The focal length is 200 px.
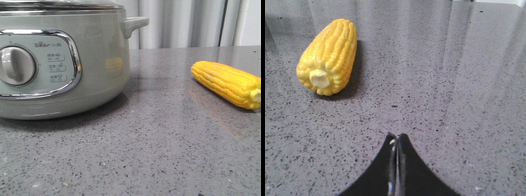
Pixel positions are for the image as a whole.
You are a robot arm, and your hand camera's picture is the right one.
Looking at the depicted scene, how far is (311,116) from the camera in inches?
7.48

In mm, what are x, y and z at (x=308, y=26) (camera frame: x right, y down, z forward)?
(-168, -128, 382)

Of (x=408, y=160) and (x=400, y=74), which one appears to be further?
(x=400, y=74)

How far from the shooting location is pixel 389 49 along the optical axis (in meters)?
0.314

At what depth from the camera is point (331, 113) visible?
0.194m

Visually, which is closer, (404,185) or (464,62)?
(404,185)

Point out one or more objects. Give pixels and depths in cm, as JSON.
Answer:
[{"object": "corn", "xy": [328, 55], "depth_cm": 19.3}]

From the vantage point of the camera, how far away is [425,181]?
70mm

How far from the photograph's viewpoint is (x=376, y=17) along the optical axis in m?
0.441

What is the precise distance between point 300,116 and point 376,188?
14.9cm

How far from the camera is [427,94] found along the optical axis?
0.735 feet

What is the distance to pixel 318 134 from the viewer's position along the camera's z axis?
173 mm

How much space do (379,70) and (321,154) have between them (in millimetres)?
136

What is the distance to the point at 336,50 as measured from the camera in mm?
204

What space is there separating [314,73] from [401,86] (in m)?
0.096

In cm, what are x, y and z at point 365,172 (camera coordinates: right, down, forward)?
(-1.2, 3.0, 7.8)

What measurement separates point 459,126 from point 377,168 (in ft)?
0.409

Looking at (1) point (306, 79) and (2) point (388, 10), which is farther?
(2) point (388, 10)
